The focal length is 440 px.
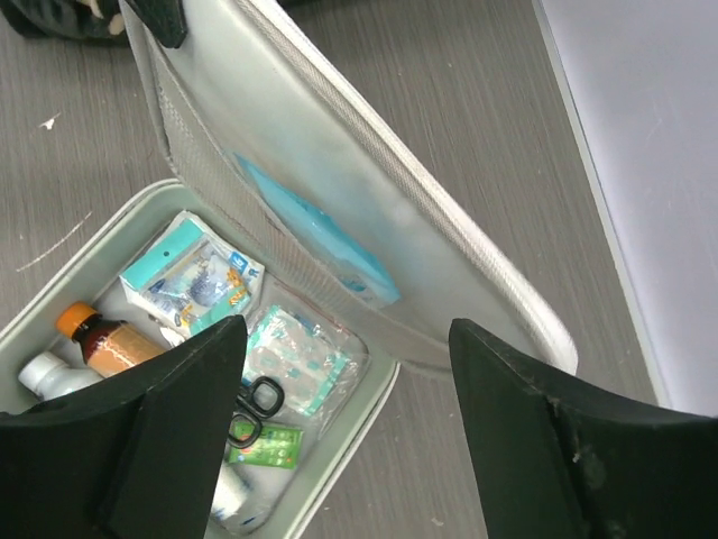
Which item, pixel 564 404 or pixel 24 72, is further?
pixel 24 72

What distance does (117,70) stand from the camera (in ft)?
1.451

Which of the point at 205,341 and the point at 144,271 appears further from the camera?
the point at 144,271

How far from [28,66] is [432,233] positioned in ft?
1.546

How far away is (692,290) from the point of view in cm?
49.1

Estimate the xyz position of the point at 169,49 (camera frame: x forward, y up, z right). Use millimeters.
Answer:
(187, 96, -79)

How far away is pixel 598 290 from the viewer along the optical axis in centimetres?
53.4

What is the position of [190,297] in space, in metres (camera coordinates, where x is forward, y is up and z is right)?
(0.375, -0.019, -0.139)

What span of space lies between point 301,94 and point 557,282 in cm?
45.6

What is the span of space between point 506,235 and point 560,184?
0.111 meters

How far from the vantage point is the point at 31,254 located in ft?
1.276

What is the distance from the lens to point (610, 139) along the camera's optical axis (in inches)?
21.96

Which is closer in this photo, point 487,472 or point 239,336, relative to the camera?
point 487,472

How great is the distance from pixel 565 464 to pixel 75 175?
1.537 ft

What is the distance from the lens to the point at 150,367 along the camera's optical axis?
0.098 metres

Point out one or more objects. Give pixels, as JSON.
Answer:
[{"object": "blue packet", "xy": [320, 230]}]

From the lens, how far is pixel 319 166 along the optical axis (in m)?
0.177

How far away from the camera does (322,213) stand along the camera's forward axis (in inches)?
8.18
